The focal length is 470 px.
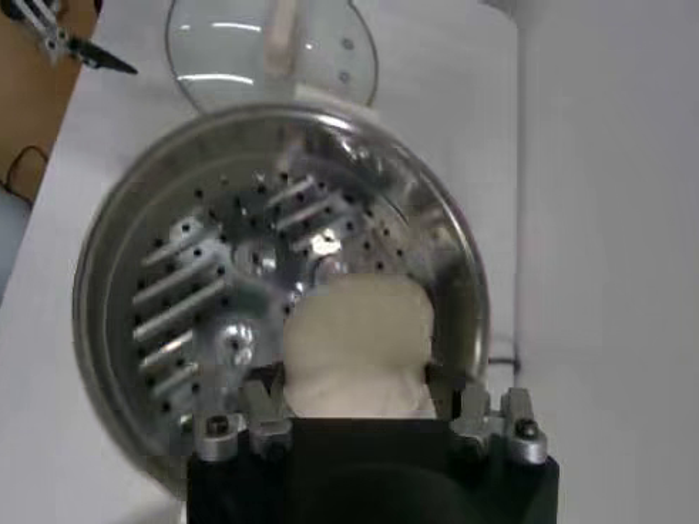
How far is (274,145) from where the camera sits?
0.401 metres

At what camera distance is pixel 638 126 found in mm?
505

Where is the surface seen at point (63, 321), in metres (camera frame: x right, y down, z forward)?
(-0.293, 0.061, 0.470)

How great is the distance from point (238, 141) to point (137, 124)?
240 millimetres

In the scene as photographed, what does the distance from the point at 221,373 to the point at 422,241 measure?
0.652ft

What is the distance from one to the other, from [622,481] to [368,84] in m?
0.538

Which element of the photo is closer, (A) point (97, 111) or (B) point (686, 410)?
(B) point (686, 410)

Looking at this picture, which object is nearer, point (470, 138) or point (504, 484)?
point (504, 484)

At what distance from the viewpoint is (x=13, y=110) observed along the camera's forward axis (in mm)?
1190

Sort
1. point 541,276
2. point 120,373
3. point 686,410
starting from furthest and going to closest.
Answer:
point 541,276, point 686,410, point 120,373

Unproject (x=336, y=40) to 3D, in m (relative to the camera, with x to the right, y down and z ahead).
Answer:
(-0.018, -0.304, 0.650)

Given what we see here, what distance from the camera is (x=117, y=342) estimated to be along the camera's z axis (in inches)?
13.13

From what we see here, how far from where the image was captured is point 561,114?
0.631 m

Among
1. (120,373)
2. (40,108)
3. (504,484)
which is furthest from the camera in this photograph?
(40,108)

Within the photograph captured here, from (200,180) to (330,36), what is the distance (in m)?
0.366

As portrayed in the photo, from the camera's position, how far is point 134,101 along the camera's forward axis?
55.5cm

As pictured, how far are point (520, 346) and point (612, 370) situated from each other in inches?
5.63

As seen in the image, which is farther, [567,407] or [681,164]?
[567,407]

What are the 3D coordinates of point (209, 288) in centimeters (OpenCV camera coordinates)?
(-11.1, 2.1, 37.2)

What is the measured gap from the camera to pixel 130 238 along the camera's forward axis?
35.4 centimetres

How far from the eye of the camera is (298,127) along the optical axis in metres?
0.379

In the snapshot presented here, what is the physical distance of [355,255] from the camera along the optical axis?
0.417m

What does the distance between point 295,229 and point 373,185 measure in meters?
0.082
